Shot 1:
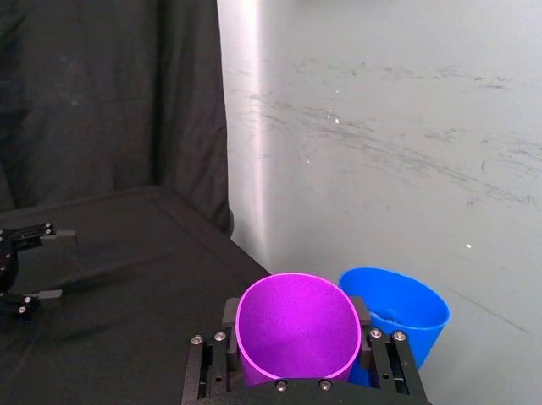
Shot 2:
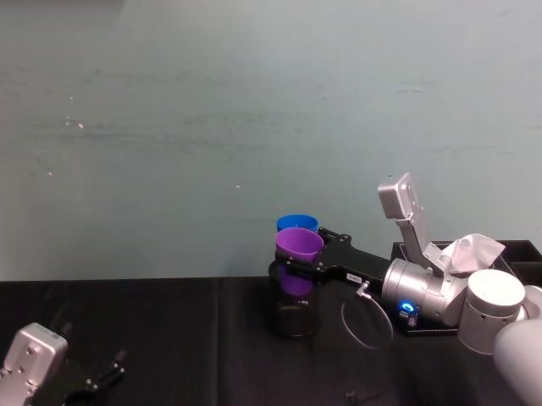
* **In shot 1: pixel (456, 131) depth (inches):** 19
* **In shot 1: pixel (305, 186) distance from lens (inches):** 33
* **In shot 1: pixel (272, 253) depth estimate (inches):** 42
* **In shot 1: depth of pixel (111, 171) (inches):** 30
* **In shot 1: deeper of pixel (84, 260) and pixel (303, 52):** pixel (303, 52)
